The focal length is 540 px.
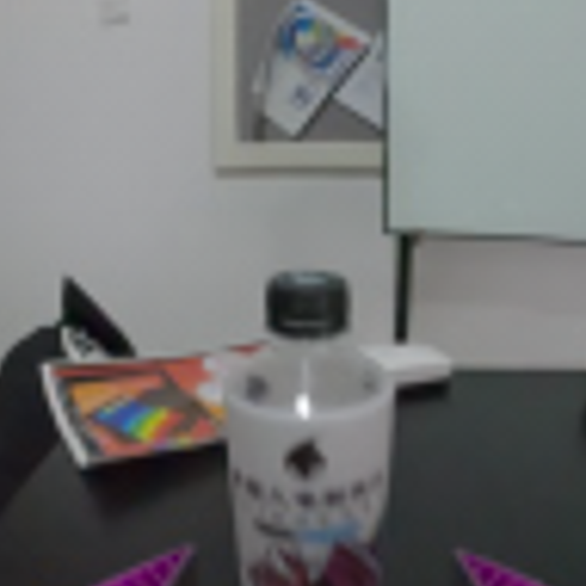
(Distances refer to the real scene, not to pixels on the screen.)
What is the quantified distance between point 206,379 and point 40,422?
24.9cm

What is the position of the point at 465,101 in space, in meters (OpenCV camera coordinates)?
(0.273, -0.318, 0.810)

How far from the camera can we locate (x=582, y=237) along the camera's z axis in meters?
0.82

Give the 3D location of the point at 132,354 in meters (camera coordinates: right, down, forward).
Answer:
(-0.227, 0.083, 0.736)

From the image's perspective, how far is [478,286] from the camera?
4.190ft

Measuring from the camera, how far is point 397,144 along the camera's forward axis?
32.67 inches

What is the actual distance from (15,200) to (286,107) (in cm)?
78.7

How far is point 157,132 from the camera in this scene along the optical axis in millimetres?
1281

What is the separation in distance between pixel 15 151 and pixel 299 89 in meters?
0.79

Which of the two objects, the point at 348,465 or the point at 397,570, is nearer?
the point at 348,465

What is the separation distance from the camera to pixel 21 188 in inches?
53.00

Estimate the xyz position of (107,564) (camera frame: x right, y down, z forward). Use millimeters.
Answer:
(-118, 164, 291)

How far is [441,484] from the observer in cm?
37.5

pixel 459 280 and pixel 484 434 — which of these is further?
pixel 459 280

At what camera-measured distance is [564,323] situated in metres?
1.28

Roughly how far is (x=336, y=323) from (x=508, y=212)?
73.7cm

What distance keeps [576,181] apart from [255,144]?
0.73 metres

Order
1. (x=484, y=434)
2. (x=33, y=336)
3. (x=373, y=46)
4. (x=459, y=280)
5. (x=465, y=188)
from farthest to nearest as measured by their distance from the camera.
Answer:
(x=459, y=280) → (x=373, y=46) → (x=465, y=188) → (x=33, y=336) → (x=484, y=434)

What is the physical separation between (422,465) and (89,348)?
0.53m

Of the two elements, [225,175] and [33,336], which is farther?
[225,175]

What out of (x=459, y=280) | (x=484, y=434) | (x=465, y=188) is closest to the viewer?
(x=484, y=434)

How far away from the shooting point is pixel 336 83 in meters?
1.20

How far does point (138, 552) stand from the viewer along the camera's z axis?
12.01 inches
